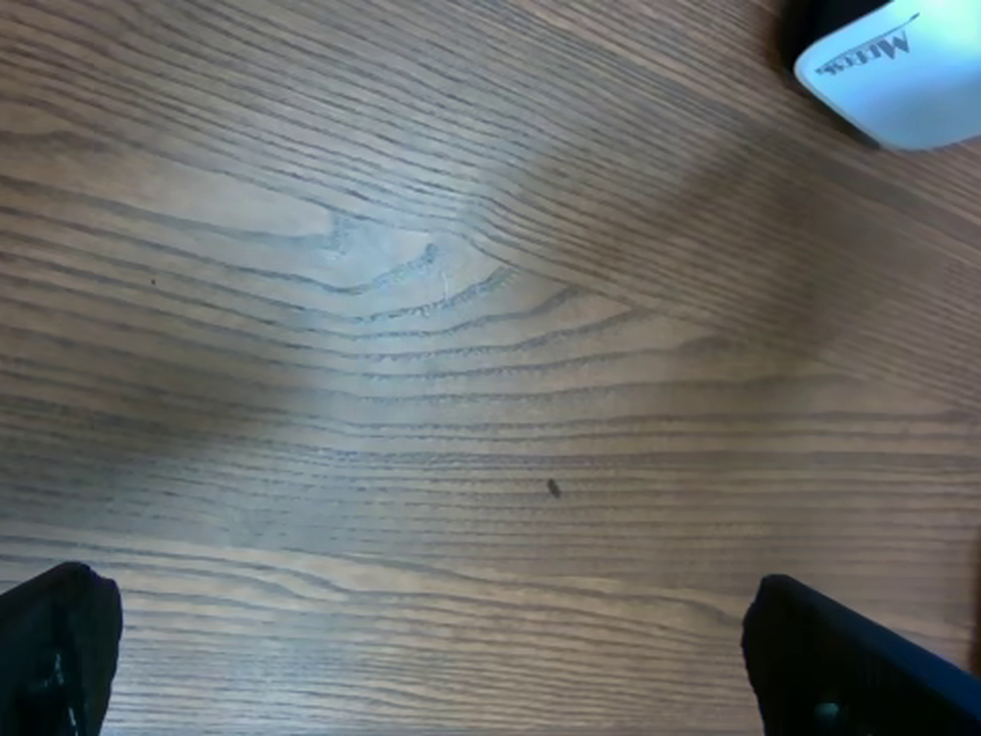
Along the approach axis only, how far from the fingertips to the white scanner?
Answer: Roughly 20.0 cm.
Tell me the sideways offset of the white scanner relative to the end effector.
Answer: 19.2 cm right.
